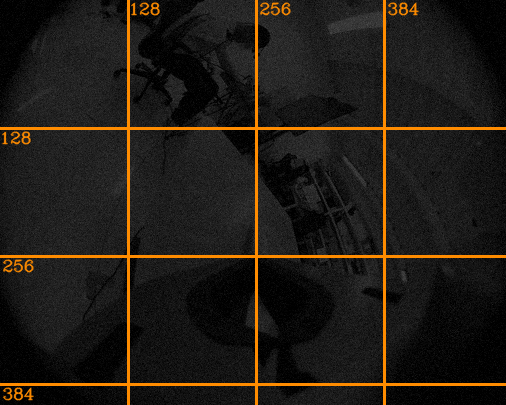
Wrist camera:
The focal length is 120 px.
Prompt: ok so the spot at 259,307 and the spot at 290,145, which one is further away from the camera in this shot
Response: the spot at 290,145

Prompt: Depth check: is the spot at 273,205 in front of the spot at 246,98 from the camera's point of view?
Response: Yep

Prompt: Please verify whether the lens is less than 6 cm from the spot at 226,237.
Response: Nope

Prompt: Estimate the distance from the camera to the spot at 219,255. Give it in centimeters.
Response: I'd say 11.5 cm.

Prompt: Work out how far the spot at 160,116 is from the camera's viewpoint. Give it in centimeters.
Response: Approximately 89.2 cm.

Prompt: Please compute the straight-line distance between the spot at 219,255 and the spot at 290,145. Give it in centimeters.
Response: It's about 372.4 cm.

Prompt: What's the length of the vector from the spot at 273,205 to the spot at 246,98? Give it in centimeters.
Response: My estimate is 93.9 cm.

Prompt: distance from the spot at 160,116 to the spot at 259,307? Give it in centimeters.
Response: Roughly 158.7 cm in a straight line.

